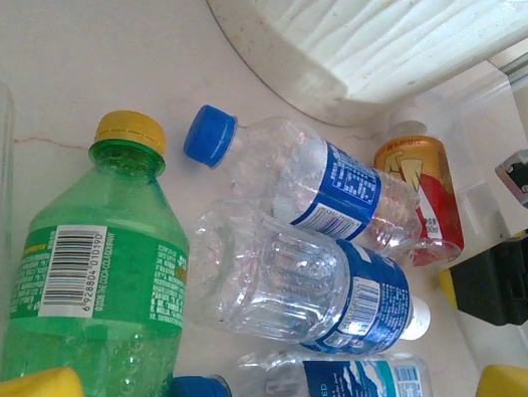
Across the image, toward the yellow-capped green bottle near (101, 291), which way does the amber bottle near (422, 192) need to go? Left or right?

left

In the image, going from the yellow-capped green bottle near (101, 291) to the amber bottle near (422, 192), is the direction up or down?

up

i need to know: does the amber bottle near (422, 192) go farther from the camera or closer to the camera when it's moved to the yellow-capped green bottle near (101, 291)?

closer

